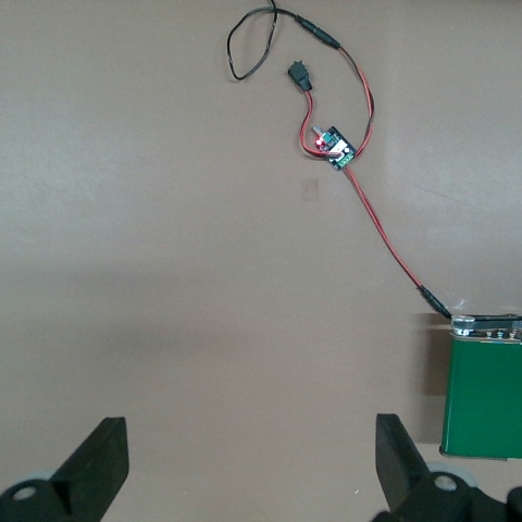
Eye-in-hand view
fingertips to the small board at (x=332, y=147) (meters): 0.45
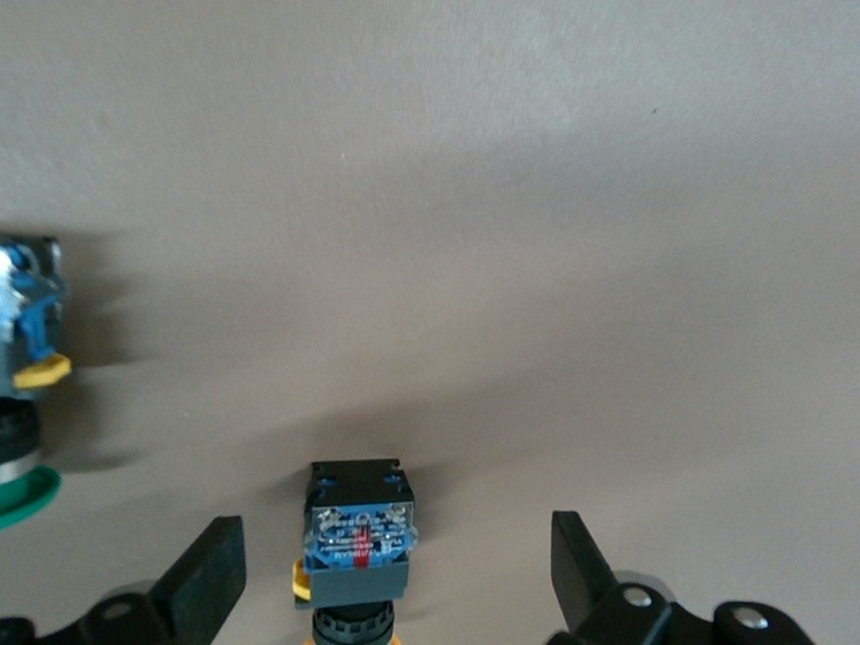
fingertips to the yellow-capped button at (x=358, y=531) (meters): 0.02
